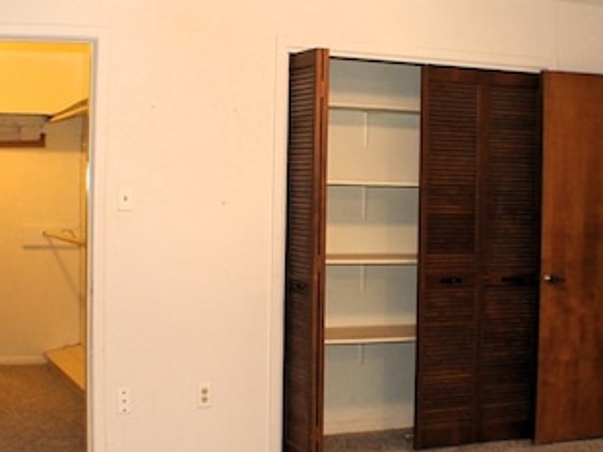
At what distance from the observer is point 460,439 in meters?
4.83

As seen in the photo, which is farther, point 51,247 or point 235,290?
point 51,247

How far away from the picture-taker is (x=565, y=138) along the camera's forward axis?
4.81 meters

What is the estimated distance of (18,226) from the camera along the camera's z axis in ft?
23.3

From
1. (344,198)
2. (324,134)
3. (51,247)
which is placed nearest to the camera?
(324,134)

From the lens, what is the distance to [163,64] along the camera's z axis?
4337 mm

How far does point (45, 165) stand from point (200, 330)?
326 cm

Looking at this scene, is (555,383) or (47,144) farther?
(47,144)

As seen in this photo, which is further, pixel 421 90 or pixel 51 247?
pixel 51 247

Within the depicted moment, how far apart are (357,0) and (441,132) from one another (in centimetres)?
78

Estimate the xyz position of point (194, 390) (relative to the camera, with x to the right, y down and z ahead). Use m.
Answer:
(-0.50, 0.78, 4.44)

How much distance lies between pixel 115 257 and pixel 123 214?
0.20m

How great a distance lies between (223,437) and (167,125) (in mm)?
1495

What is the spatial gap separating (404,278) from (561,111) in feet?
4.14

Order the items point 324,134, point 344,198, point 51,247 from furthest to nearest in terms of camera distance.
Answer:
point 51,247 → point 344,198 → point 324,134

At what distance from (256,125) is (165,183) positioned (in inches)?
20.0

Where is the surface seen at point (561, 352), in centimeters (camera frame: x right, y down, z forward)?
(139, 67, 487)

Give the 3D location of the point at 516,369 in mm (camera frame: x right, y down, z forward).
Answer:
(1165, 777, 4957)

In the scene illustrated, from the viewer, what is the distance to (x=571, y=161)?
4.83m

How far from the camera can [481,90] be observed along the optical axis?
189 inches

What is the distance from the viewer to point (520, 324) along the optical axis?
16.3 feet

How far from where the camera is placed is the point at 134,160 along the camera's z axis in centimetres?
432

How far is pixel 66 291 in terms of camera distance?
7203 millimetres
